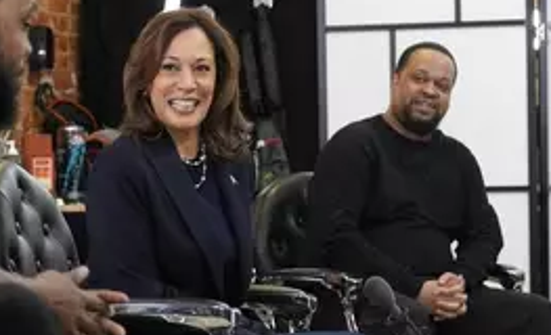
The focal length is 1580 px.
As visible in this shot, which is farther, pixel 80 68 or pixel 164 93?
pixel 80 68

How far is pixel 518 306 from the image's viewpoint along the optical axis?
425 centimetres

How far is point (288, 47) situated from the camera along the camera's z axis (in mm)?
5829

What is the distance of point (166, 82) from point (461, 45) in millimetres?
2691

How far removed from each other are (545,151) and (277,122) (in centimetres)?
95

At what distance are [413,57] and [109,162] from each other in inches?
64.6

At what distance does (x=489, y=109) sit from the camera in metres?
5.61

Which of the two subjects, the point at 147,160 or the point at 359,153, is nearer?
the point at 147,160

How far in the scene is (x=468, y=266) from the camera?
4327 millimetres

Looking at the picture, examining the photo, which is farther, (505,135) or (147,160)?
(505,135)

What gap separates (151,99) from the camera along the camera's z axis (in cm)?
311

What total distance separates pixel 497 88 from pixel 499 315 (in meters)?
1.51

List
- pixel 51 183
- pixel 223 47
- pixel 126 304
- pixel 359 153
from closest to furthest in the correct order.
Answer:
1. pixel 126 304
2. pixel 223 47
3. pixel 359 153
4. pixel 51 183

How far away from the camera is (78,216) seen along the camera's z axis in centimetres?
477

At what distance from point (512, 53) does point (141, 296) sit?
301cm

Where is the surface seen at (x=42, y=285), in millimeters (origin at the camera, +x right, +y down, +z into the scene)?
(-288, 146, 1937)

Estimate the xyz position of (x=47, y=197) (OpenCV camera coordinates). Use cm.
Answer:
(-42, 5, 289)

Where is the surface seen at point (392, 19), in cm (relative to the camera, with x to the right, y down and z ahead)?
(41, -52, 567)

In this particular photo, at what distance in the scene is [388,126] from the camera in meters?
4.41

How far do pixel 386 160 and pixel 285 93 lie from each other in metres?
1.59

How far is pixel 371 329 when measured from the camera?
12.5 ft

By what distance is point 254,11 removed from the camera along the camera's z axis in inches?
230

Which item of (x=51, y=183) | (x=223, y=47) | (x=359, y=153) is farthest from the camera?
(x=51, y=183)
